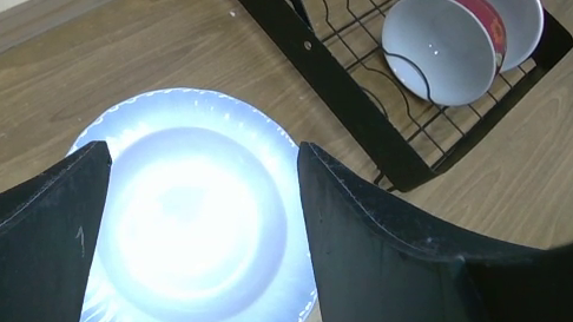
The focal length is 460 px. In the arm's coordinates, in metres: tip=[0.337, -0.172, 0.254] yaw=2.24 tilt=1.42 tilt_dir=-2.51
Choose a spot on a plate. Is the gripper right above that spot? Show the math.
Plate: pixel (190, 225)
Going straight down, the gripper lands at: (145, 271)
Error right in the picture: about 0.031 m
Error up in the picture: about 0.034 m
Picture right, in the arm's axes = (cos(yaw), sin(yaw)) = (cos(2.24), sin(2.24)) = (-0.620, 0.784)
Picture up, in the arm's axes = (-sin(yaw), cos(yaw)) = (-0.784, -0.620)
Move = error right * picture right + error up * picture up = 0.031 * (-0.620, 0.784) + 0.034 * (-0.784, -0.620) = (-0.046, 0.003) m
Goal = tip + move = (0.337, -0.172) + (-0.046, 0.003) = (0.291, -0.169) m
Distance to move = sqrt((-0.046)^2 + 0.003^2) = 0.046 m
Lined up (within 0.02 m)? 0.046 >= 0.02, so no
